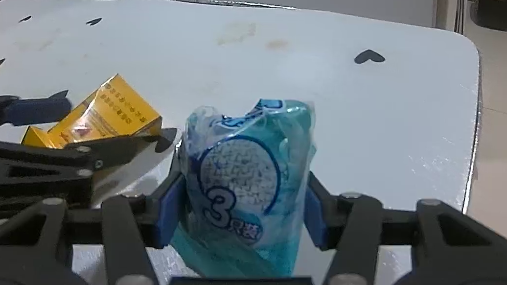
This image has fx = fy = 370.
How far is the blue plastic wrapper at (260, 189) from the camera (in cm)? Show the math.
True size ≈ 4.0 cm
Opposite edges: (186, 186), (306, 191)
Apparent size = sqrt((306 - 186)^2 + (191 - 186)^2) = 120 px
Distance from the camera = focal length * true size / apparent size = 370 * 4.0 / 120 = 12.3 cm
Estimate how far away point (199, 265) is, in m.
0.12
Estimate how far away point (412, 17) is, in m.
0.85
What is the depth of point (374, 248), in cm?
6.9
